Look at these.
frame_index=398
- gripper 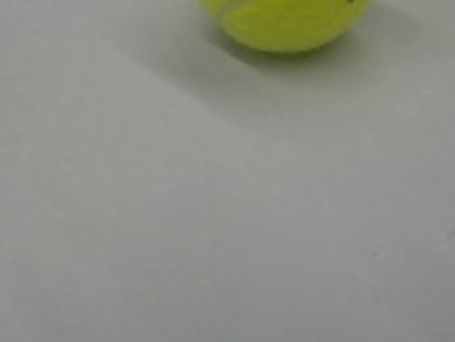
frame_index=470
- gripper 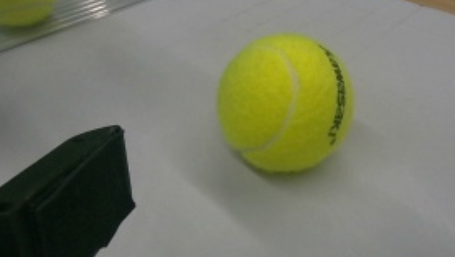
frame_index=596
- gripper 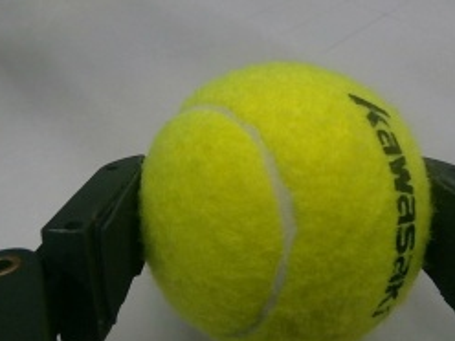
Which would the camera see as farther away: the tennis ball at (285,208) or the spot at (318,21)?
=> The spot at (318,21).
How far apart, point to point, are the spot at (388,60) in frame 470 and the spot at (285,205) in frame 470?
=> Approximately 15.5cm.
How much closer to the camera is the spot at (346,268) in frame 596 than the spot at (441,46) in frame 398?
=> 18.2cm.
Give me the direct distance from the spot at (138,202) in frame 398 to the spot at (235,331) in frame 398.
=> Approximately 4.9cm.
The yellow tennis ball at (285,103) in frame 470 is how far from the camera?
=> Approximately 14.4cm.
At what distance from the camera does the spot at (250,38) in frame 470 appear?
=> Approximately 29.2cm.
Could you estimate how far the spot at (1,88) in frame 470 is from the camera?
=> Approximately 26.0cm.
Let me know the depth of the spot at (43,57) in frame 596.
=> Approximately 22.9cm.
